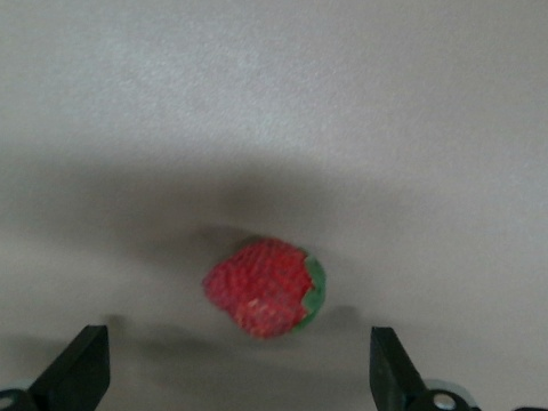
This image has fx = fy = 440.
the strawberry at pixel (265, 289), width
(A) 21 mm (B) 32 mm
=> (B) 32 mm
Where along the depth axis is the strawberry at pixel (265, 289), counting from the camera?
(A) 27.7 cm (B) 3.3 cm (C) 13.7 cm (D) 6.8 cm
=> (C) 13.7 cm
